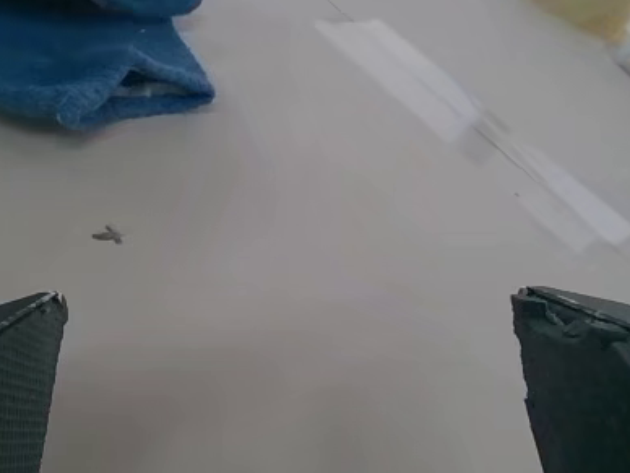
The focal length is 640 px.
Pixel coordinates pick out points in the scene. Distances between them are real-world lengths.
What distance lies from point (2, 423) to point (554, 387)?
7.1cm

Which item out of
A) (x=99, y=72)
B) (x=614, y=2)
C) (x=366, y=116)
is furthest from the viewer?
(x=614, y=2)

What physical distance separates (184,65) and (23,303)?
0.549ft

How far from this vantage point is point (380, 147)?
0.280m

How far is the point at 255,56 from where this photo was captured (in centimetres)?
28.9

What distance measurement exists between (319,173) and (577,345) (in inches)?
6.72

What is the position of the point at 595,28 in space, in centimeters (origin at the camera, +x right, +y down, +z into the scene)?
(21.3, -15.9, 52.1)

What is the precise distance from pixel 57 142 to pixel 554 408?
0.550ft

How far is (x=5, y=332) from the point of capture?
7.4 centimetres

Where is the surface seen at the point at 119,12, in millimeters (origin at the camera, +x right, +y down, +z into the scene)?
(-75, -86, 238)

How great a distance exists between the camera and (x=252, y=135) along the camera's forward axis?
0.246 meters

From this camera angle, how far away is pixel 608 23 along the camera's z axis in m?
0.519

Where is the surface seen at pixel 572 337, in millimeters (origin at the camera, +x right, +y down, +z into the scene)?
(32, 13, 86)

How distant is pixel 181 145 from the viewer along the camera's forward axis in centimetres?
22.4

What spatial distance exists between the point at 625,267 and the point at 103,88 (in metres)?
0.234

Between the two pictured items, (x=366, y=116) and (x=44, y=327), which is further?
(x=366, y=116)

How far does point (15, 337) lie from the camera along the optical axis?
76mm

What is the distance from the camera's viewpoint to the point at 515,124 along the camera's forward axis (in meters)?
0.353

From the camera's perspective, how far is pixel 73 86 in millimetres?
194

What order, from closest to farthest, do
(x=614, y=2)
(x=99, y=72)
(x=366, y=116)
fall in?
(x=99, y=72) < (x=366, y=116) < (x=614, y=2)

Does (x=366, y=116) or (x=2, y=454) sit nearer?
(x=2, y=454)

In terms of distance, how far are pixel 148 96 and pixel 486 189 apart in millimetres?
153
